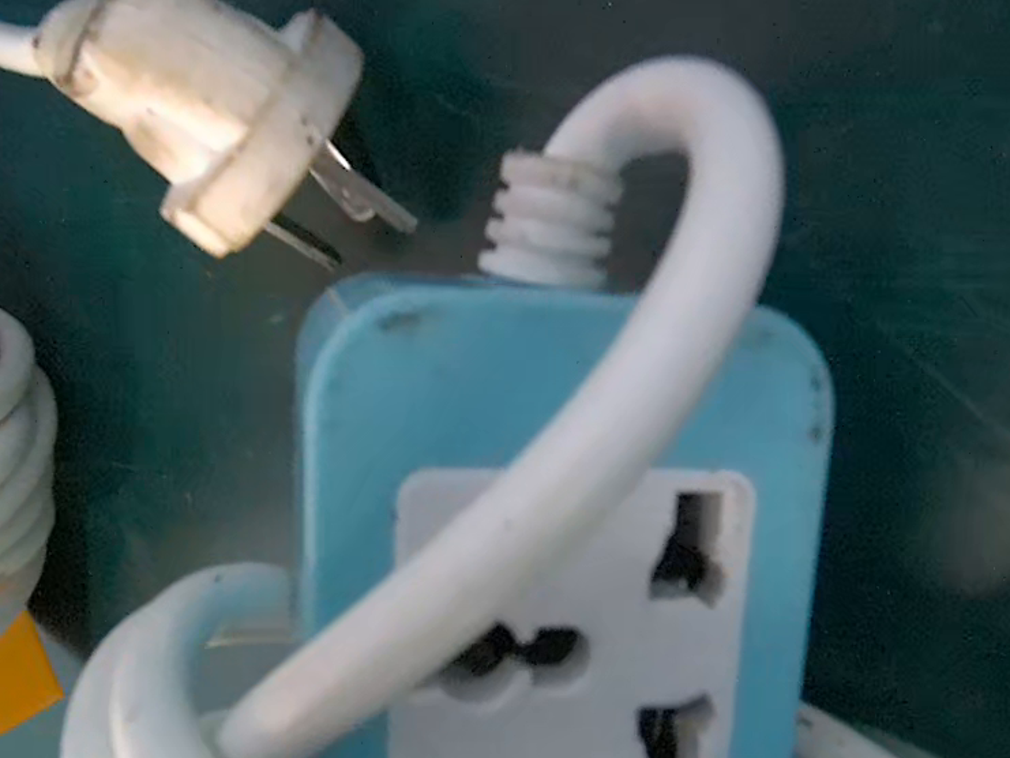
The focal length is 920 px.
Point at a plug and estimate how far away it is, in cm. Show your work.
Pixel: (226, 93)
Edge pixels: (164, 176), (340, 29)
Size in pixels = sqrt((340 - 164)^2 + (176 - 29)^2) = 229 px
Physical size ≈ 2.9 cm
Depth = focal length * physical size / size in pixels = 920 * 2.9 / 229 = 11.7 cm
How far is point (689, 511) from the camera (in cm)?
9.0
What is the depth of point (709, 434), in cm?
8.6
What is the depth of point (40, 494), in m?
0.211
